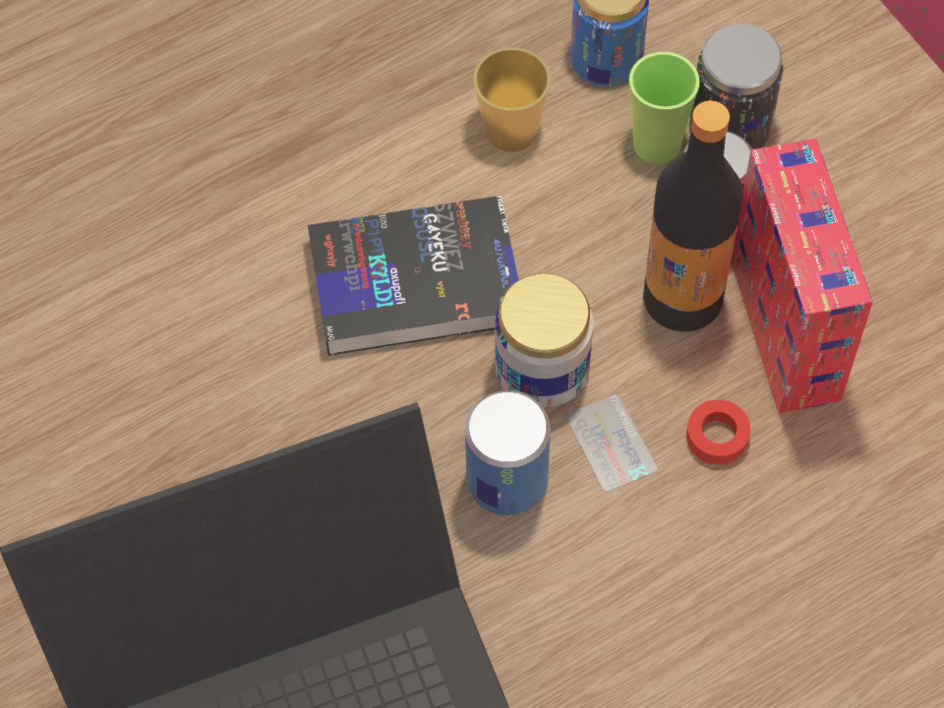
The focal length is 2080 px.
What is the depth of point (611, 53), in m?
2.033
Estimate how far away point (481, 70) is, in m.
2.002
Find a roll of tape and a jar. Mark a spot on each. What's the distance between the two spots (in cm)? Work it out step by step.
Roll of tape: at (726, 416), depth ≈ 189.8 cm
Jar: at (741, 79), depth ≈ 194.4 cm
Offset across the image ≈ 31.5 cm
Depth offset = 194.4 - 189.8 = 4.6 cm
Total distance = sqrt(offset across the image^2 + depth offset^2) = sqrt(31.5^2 + 4.6^2) = 31.8 cm
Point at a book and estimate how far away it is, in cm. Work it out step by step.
Position in the image: (412, 273)
Edge pixels: (317, 290), (513, 259)
Size in pixels = sqrt((513 - 317)^2 + (290 - 259)^2) = 198 px
Actual size ≈ 18.7 cm
Distance = focal length * actual size / size in pixels = 2080 * 18.7 / 198 = 196.4 cm
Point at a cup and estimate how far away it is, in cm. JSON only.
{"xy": [661, 104], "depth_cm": 203.5}
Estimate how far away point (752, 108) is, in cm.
196.7
